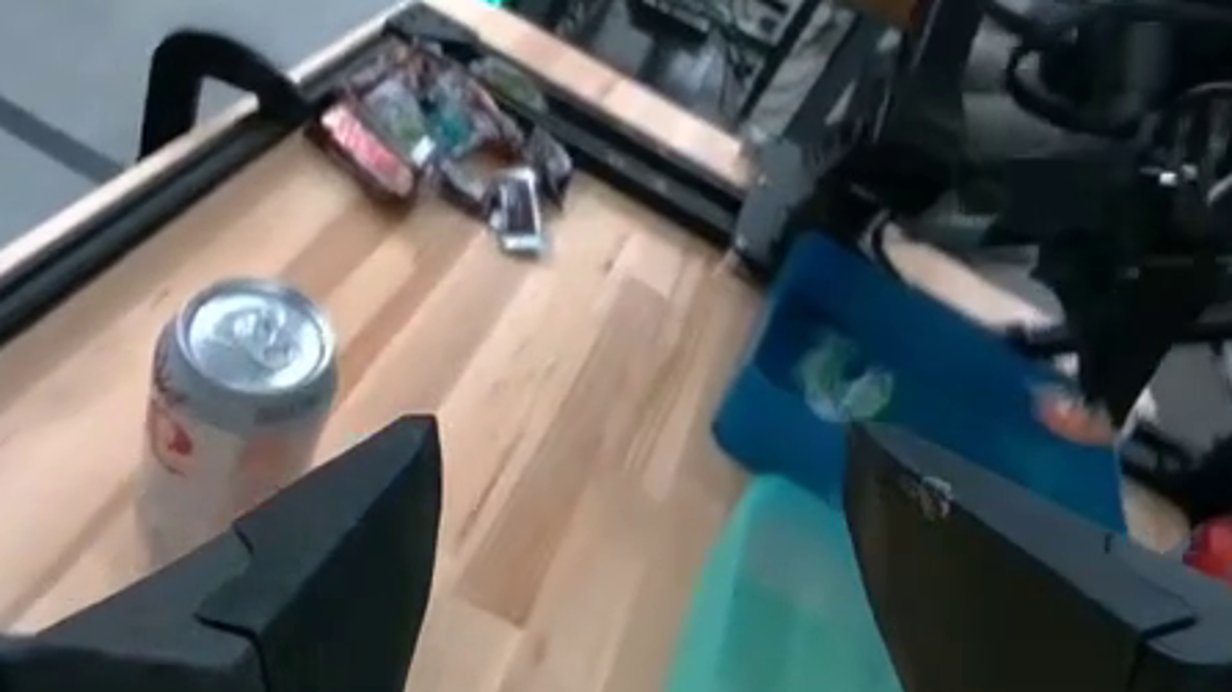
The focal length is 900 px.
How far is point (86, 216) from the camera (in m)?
0.469
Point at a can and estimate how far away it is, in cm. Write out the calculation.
Position in the image: (243, 387)
Edge pixels: (150, 414), (317, 432)
Size in pixels = √((317 − 150)² + (432 − 414)²) = 168 px
True size ≈ 5.8 cm
Distance from the camera = focal length × true size ÷ size in pixels = 900 × 5.8 ÷ 168 = 31.1 cm
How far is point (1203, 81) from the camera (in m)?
0.400
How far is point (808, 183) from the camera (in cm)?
67.7
